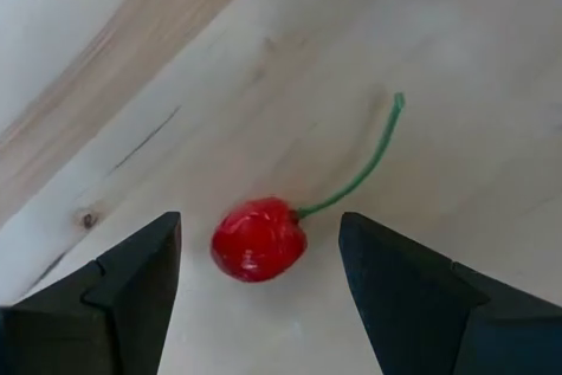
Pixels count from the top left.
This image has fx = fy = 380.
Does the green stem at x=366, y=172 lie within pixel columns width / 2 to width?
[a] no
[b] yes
b
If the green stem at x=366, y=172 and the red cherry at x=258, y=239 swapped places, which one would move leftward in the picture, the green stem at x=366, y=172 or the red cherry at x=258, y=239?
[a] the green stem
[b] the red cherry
a
